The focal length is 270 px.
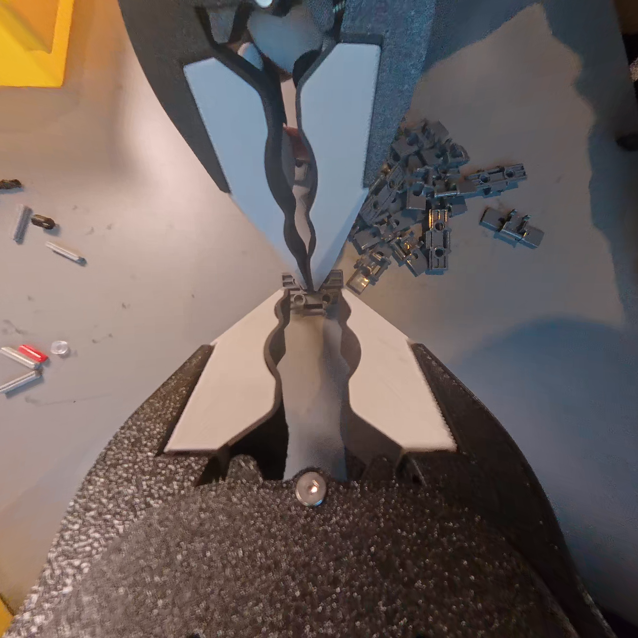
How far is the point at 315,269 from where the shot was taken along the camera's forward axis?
0.139m

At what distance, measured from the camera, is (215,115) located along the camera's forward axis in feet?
0.311

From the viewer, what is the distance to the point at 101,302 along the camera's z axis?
169 mm

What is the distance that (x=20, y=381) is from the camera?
0.158 meters

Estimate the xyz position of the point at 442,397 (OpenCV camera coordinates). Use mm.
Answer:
(35, 22, 76)

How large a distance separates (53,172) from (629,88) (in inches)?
15.69

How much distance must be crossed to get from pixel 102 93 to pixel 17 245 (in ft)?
0.392

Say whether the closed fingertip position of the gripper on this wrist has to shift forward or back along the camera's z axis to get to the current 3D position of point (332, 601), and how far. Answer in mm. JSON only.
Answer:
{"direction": "back", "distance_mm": 113}

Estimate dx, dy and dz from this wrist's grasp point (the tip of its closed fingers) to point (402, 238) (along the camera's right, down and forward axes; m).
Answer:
(0.052, -0.036, 0.014)

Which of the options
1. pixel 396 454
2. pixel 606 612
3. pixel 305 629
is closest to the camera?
pixel 305 629

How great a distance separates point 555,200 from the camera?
0.578 feet

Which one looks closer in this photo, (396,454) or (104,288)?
(396,454)

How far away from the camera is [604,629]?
0.040 metres

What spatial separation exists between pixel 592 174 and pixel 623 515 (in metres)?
0.209

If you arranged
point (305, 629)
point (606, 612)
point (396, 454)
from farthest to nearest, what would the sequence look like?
point (606, 612) > point (396, 454) > point (305, 629)

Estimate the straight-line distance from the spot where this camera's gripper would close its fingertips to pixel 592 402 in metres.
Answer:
0.175

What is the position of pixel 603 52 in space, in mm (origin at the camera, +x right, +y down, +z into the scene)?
(202, -189, 189)

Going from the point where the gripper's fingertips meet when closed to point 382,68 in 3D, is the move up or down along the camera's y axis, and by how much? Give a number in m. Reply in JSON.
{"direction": "up", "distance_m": 0.062}

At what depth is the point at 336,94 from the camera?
0.286 ft

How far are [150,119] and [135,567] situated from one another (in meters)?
0.244

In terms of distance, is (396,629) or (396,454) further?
(396,454)

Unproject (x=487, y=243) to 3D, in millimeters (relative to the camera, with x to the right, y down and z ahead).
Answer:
(109, -49, 173)

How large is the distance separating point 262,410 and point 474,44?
28.1cm

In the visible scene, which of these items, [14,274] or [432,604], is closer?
[432,604]

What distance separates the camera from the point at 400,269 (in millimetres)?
171

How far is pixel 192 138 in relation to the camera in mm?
101

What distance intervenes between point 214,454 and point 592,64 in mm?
327
